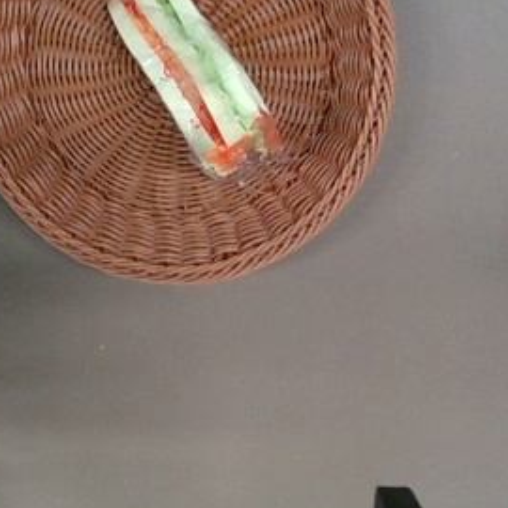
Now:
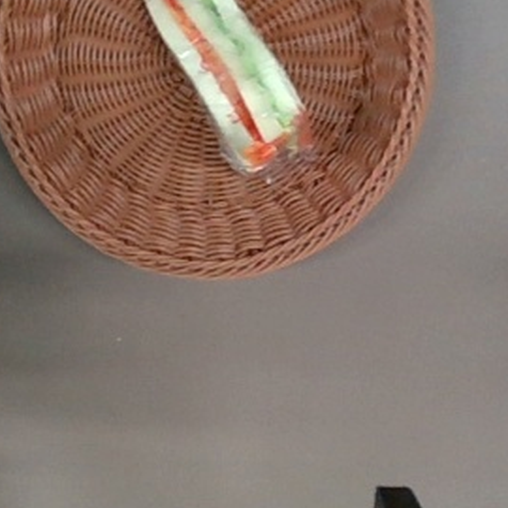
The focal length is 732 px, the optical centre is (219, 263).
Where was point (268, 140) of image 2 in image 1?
[230, 143]
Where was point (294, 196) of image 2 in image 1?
[268, 198]
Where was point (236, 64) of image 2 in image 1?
[197, 70]
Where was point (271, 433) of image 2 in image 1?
[259, 436]
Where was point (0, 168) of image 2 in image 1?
out of view
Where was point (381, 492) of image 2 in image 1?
on the gripper
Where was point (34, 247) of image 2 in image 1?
[14, 259]
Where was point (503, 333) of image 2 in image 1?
[485, 328]
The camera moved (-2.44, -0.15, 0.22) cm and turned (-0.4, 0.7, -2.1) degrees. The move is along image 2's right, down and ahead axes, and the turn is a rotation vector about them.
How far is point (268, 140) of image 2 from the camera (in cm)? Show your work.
Match in image 1: (230, 143)
Lens distortion: small
With the camera's turn undone = (230, 143) rotated by (0.4, -0.7, 2.1) degrees = (226, 138)
Parallax in x = 226 - 268 = -42 px
Pixels from centre = 226 - 219 = 7 px
Depth = (focal length * move right - pixels from centre * move ahead) / parallax = (732 * (-2.44) - 7 * 0.22) / (-42) = (-1786.08 - 1.54) / (-42) = -1787.62 / (-42) = 42.6 cm
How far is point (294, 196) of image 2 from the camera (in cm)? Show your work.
Match in image 1: (268, 198)
Lens distortion: small
With the camera's turn undone = (268, 198) rotated by (0.4, -0.7, 2.1) degrees = (261, 195)
Parallax in x = 261 - 294 = -33 px
Pixels from centre = 261 - 219 = 42 px
Depth = (focal length * move right - pixels from centre * move ahead) / parallax = (732 * (-2.44) - 42 * 0.22) / (-33) = (-1786.08 - 9.24) / (-33) = -1795.32 / (-33) = 54.4 cm
